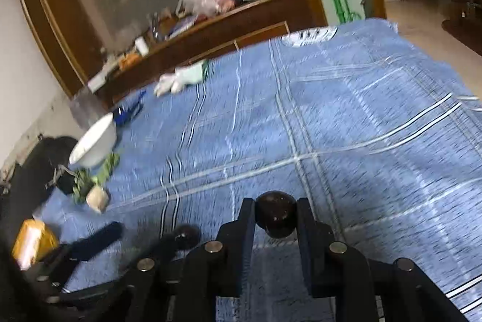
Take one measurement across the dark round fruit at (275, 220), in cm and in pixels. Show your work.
True size ≈ 2.7 cm
Endpoints: (274, 190), (277, 239)
Size in the image = sqrt((277 - 274)^2 + (239 - 190)^2) = 49 px
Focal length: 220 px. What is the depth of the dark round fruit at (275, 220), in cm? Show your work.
Distance from the camera = focal length * true size / size in the image = 220 * 2.7 / 49 = 12.1 cm
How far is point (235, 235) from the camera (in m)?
0.085
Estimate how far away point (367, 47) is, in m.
0.312
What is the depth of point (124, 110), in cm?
51.9
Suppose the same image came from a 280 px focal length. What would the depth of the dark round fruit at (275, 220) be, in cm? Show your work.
Distance from the camera = focal length * true size / size in the image = 280 * 2.7 / 49 = 15.4 cm
